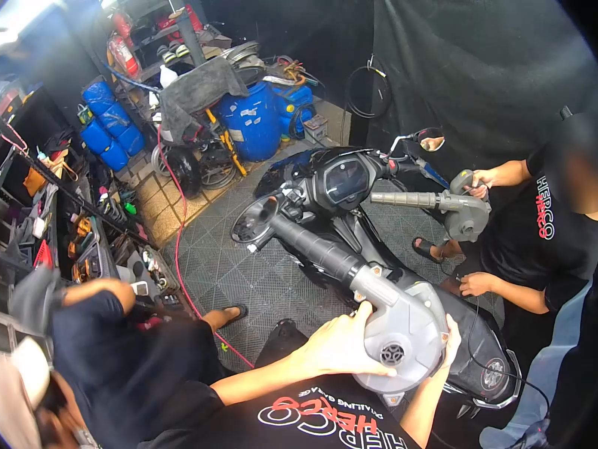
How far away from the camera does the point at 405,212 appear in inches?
67.73

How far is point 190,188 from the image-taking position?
1767 millimetres

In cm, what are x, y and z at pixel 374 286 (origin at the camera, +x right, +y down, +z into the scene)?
(12.1, 9.8, 34.2)

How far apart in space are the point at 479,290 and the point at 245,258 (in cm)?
146.4

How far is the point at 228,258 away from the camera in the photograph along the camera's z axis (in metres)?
1.64

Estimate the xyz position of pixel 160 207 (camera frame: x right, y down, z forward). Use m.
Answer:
(-1.310, -0.163, 1.900)

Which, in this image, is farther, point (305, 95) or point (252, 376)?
point (305, 95)

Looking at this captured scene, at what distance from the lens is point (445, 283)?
109.2 centimetres

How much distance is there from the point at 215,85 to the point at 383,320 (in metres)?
1.40

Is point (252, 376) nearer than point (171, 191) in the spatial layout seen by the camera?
Yes

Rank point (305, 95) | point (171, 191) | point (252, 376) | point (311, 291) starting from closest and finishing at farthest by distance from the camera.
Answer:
point (252, 376) → point (311, 291) → point (305, 95) → point (171, 191)

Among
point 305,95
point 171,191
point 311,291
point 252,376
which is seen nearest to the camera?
point 252,376

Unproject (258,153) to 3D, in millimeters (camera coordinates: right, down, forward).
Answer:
(-350, -623, 1932)

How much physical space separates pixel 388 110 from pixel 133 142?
109.40 inches

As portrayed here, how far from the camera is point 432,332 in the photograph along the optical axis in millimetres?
287

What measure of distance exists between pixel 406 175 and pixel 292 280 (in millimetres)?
1207

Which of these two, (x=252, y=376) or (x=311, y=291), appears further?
(x=311, y=291)

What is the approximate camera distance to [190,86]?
3.392 feet

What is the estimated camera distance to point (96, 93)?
4.476ft

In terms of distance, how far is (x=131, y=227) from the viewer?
5.316ft

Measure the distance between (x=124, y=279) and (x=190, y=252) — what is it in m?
0.61

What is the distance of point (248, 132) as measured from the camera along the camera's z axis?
163.3cm

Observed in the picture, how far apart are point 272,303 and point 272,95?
1551mm
